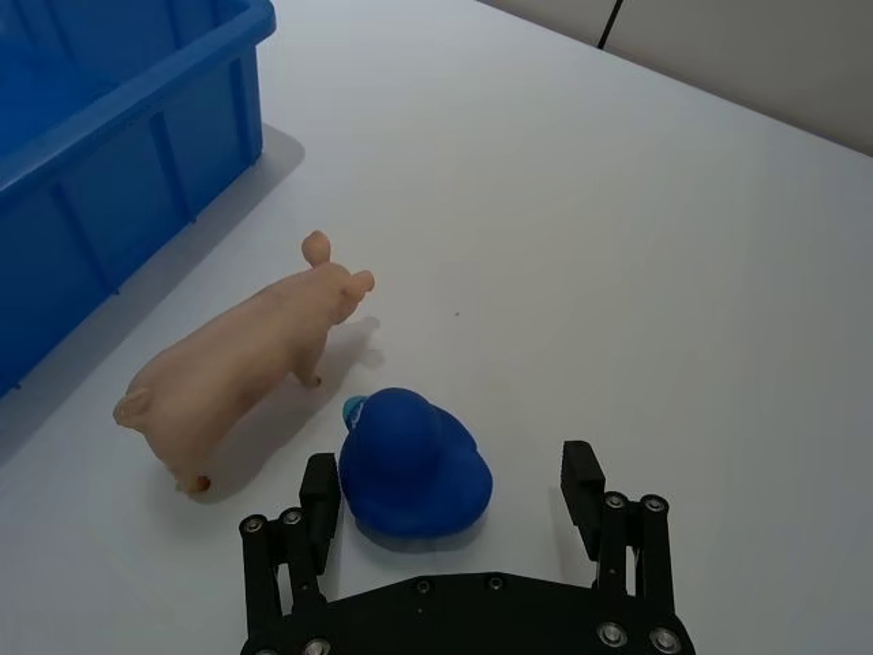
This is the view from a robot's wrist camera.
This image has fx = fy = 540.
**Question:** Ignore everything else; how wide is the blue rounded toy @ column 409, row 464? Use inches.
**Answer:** I'd put it at 1.9 in.

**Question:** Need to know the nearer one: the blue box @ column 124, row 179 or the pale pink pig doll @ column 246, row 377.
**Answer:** That's the pale pink pig doll.

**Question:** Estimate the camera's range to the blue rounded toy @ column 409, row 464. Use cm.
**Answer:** Close to 15.7 cm.

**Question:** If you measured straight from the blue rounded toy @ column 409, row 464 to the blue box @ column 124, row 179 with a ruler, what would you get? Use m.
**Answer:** They're about 0.144 m apart.

